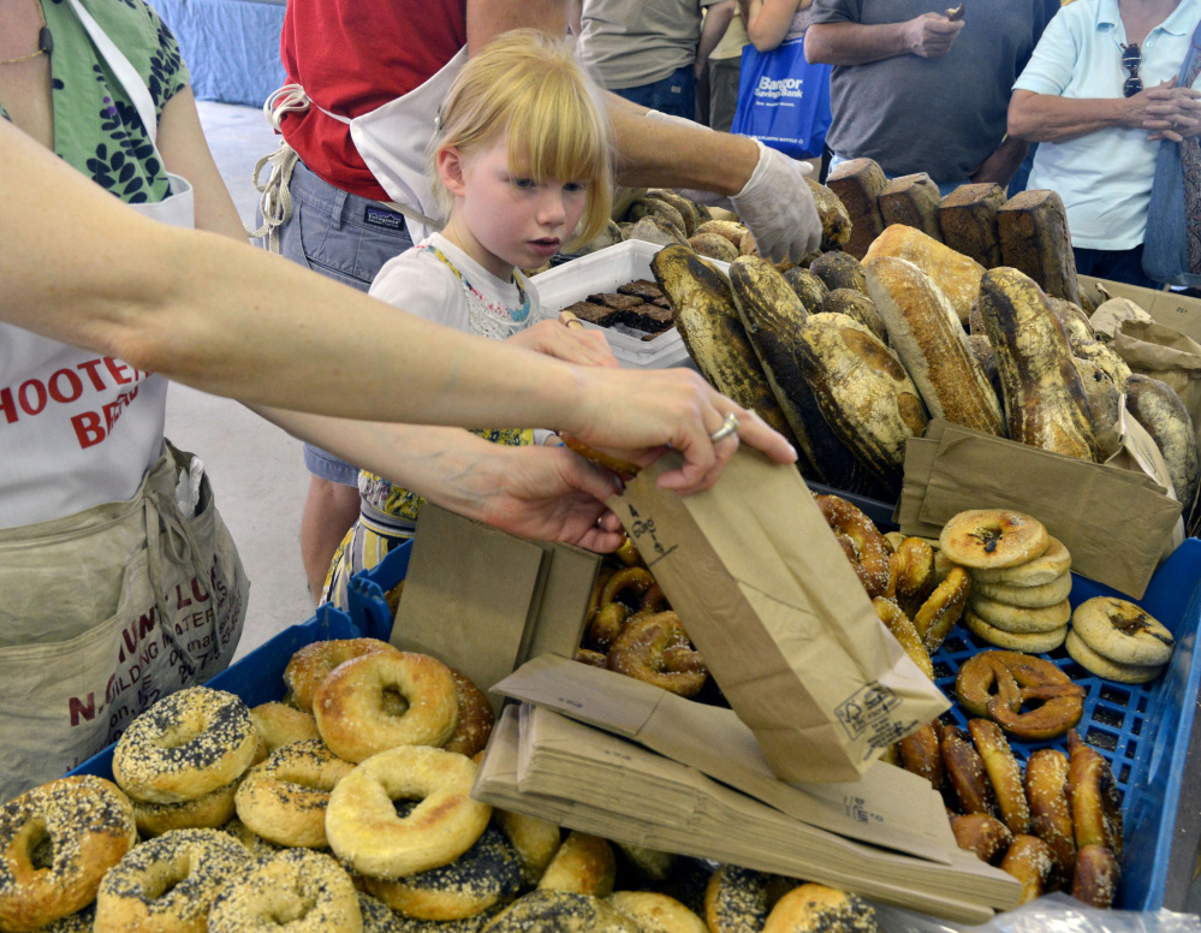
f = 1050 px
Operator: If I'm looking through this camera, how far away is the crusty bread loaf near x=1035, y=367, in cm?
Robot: 112.7 centimetres
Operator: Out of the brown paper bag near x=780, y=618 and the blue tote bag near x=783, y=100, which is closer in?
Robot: the brown paper bag
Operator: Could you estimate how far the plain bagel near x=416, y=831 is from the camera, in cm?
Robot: 68.7 centimetres
